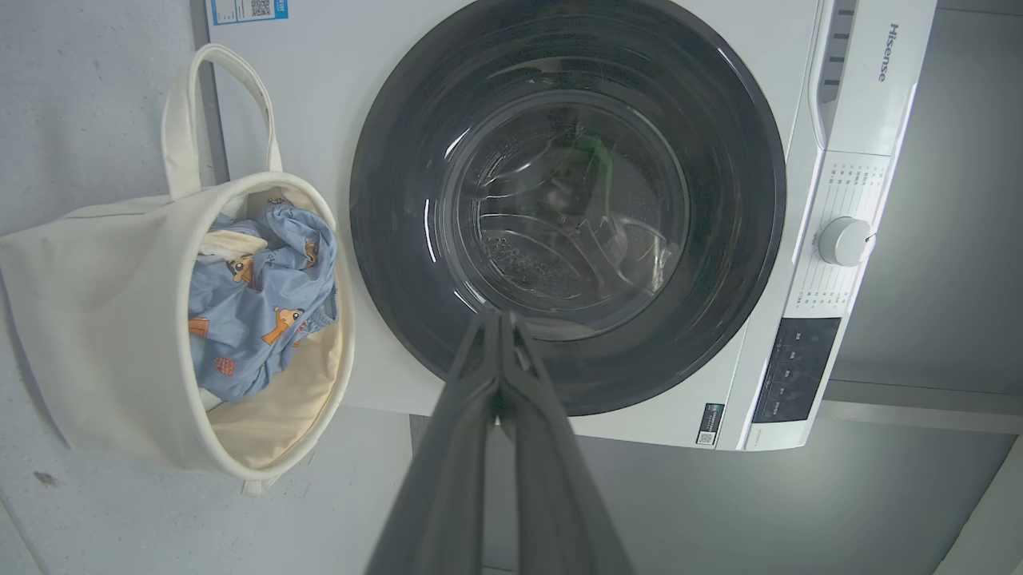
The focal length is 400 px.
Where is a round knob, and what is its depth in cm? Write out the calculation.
Pixel: (847, 236)
Opposite edges: (820, 235), (872, 248)
Apparent size = √((872 - 820)² + (248 - 235)²) = 54 px
Real size ≈ 6.3 cm
Distance from the camera = focal length × real size / apparent size = 400 × 6.3 / 54 = 46.7 cm
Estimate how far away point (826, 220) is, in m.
0.448
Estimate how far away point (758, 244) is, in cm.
42.9
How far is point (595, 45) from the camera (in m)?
0.398
